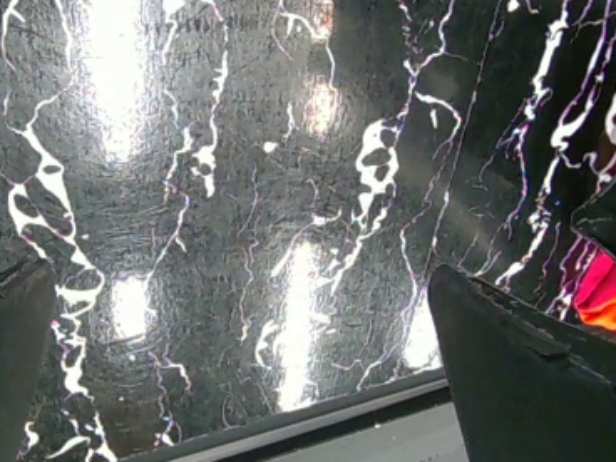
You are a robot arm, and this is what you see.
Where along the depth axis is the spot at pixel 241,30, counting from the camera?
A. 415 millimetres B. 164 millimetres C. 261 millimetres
C
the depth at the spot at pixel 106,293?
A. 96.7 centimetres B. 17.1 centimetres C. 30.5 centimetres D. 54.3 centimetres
C
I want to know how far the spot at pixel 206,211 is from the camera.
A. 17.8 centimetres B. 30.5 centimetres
B
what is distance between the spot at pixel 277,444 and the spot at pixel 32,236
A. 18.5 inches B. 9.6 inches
B
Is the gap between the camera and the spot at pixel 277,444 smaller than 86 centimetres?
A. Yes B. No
A
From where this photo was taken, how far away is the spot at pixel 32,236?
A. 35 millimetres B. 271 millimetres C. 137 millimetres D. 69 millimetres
B
